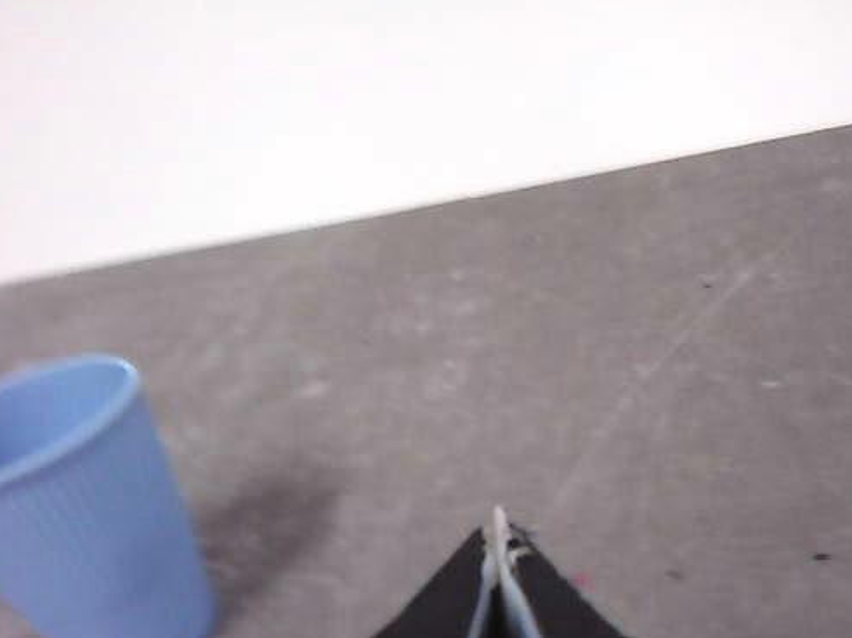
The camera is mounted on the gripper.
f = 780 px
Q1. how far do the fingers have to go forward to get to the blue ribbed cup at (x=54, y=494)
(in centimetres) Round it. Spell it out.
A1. Ten centimetres.

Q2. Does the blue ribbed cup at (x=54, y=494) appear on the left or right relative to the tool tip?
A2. Left.

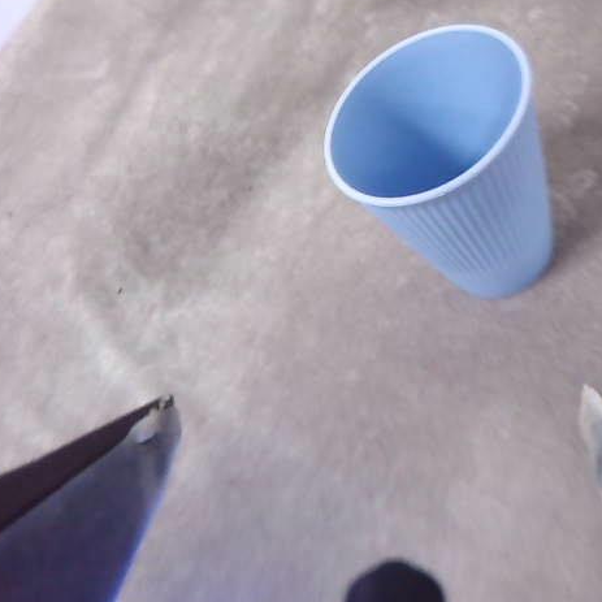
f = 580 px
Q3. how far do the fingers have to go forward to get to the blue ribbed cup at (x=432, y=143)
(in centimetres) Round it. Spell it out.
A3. Sixteen centimetres.

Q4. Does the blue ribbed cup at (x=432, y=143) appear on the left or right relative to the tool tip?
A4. Right.

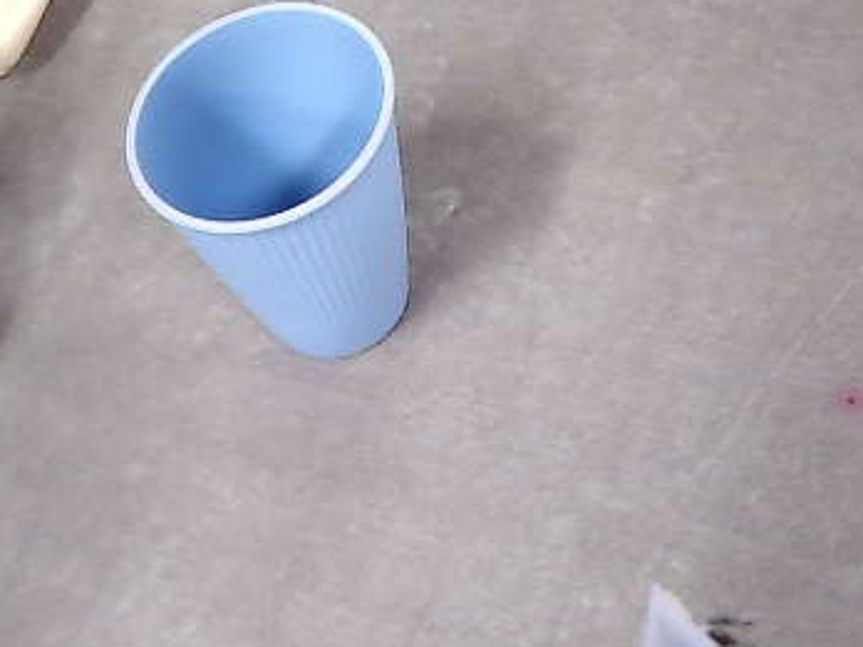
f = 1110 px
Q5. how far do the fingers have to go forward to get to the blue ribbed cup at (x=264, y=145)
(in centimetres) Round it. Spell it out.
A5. Twenty-seven centimetres.

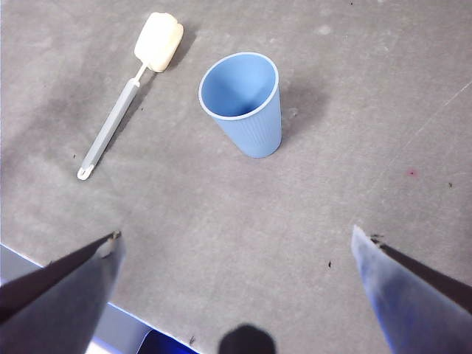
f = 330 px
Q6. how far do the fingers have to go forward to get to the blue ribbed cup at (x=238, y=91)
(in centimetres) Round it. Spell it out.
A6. Twenty-seven centimetres.

